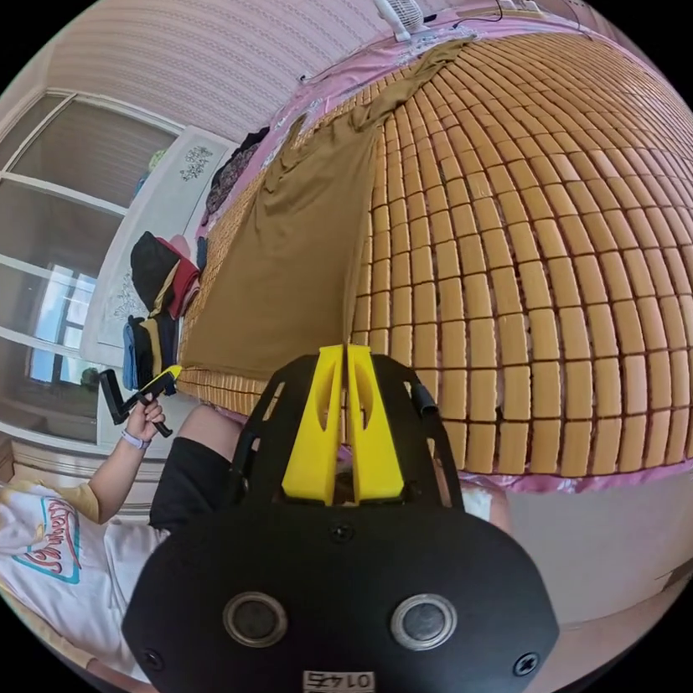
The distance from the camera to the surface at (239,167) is 38 in.
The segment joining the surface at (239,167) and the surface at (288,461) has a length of 57 in.
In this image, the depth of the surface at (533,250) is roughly 6 in.
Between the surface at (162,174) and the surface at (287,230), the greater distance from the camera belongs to the surface at (162,174).
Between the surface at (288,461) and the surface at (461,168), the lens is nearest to the surface at (288,461).
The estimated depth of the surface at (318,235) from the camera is 13 in.
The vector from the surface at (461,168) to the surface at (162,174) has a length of 73 in.
